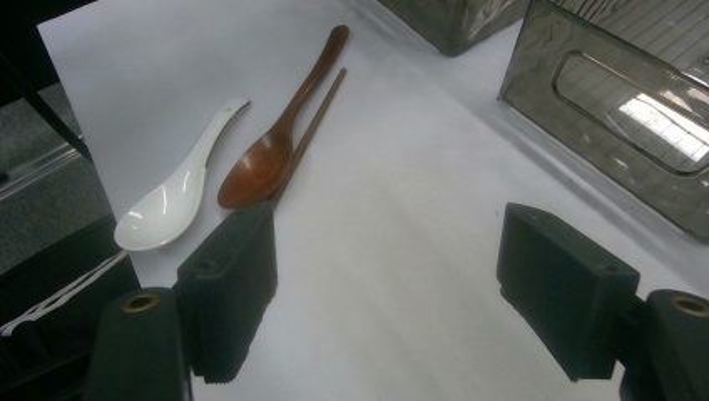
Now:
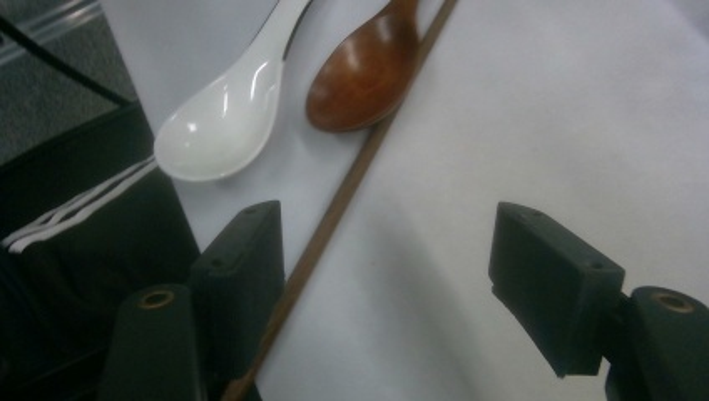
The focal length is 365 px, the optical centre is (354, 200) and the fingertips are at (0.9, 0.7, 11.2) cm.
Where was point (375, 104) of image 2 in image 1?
[265, 188]
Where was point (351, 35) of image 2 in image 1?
[250, 148]
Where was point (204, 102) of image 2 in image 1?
[150, 200]
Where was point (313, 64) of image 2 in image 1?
[225, 168]
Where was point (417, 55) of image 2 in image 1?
[295, 156]
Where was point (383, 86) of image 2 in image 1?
[273, 175]
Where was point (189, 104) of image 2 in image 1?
[140, 203]
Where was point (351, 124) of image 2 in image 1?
[248, 202]
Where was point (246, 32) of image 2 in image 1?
[184, 153]
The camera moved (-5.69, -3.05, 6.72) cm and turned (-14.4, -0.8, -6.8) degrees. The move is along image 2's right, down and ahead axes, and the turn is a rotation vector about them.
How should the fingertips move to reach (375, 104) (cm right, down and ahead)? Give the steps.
Same point in image 1: (265, 188)
Lens distortion: small
Corrected for the turn = (265, 188) rotated by (14.4, 0.8, 6.8) degrees = (274, 83)
Parallax in x = 274 - 375 = -101 px
Pixels from centre = 274 - 354 = -80 px
Depth = (focal length × move right - pixels from centre × move ahead) / parallax = (365 × (-5.69) - (-80) × 6.72) / (-101) = (-2076.85 - (-537.6)) / (-101) = -1539.25 / (-101) = 15.2 cm
Right of the camera = (x - centre x) × depth / focal length = (375 - 354) × 15.2 / 365 = 0.9 cm
Down from the camera = (y - centre y) × depth / focal length = (104 - 200) × 15.2 / 365 = -4.0 cm
From the fingertips = (right, down, depth) - fingertips = (0.9, -4.0, 15.2) - (0.9, 0.7, 11.2) = (0.0, -4.7, 4.0) cm
Is that point where the fingertips would close? no
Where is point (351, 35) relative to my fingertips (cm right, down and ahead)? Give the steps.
Same point in image 1: (250, 148)
Lens distortion: small
Corrected for the turn = (250, 148) rotated by (14.4, 0.8, 6.8) degrees = (261, 36)
Parallax in x = 261 - 351 = -90 px
Pixels from centre = 261 - 354 = -93 px
Depth = (focal length × move right - pixels from centre × move ahead) / parallax = (365 × (-5.69) - (-93) × 6.72) / (-90) = (-2076.85 - (-624.96)) / (-90) = -1451.89 / (-90) = 16.1 cm
Right of the camera = (x - centre x) × depth / focal length = (351 - 354) × 16.1 / 365 = -0.1 cm
Down from the camera = (y - centre y) × depth / focal length = (35 - 200) × 16.1 / 365 = -7.3 cm
From the fingertips = (right, down, depth) - fingertips = (-0.1, -7.3, 16.1) - (0.9, 0.7, 11.2) = (-1.0, -8.0, 4.9) cm
Is that point where the fingertips would close? no
